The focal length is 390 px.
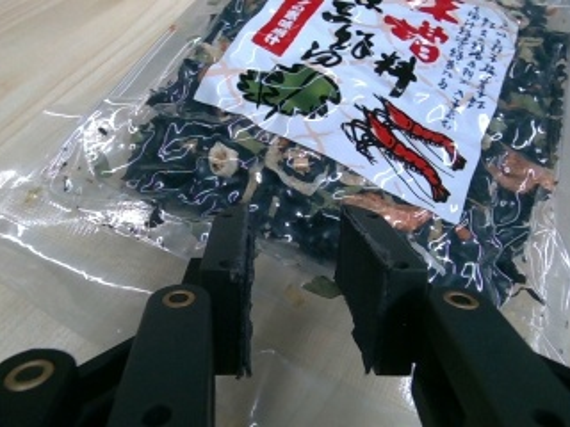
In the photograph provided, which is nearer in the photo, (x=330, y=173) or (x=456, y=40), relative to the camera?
(x=330, y=173)

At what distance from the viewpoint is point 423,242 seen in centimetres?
11.7

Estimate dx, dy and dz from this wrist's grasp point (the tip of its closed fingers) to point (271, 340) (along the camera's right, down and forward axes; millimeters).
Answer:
(-7, 31, 4)

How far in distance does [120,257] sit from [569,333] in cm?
14.7

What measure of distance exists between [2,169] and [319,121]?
113 millimetres

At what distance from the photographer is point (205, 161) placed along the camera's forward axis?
126mm

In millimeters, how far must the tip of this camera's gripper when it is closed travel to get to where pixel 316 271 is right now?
15

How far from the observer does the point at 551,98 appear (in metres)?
0.163

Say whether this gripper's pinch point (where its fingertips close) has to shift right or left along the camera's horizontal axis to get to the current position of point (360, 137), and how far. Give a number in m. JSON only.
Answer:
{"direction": "right", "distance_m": 0.023}

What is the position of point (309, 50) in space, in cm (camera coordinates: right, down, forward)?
(0.9, -6.4, 15.1)

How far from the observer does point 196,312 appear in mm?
62

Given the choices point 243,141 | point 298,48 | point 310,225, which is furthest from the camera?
point 298,48

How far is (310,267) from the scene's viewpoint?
11.9 centimetres

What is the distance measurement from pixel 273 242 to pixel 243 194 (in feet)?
0.054

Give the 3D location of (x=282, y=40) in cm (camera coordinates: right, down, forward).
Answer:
(-0.1, -6.8, 15.2)

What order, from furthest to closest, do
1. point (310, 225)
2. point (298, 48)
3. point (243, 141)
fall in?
1. point (298, 48)
2. point (243, 141)
3. point (310, 225)

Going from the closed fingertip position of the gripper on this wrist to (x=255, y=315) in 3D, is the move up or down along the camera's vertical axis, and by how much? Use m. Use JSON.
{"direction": "down", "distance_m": 0.024}

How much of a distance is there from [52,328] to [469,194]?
0.459 feet

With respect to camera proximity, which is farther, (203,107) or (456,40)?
(456,40)

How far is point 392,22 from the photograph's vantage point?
6.50 inches

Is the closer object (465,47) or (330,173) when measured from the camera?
(330,173)

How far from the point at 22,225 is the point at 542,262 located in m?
0.174

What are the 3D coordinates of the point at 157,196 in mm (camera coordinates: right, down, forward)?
(-41, -5, 121)

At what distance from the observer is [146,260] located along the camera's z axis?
0.405 feet

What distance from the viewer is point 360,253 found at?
0.278 ft

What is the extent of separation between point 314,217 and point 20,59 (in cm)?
14.1

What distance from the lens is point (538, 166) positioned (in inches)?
5.74
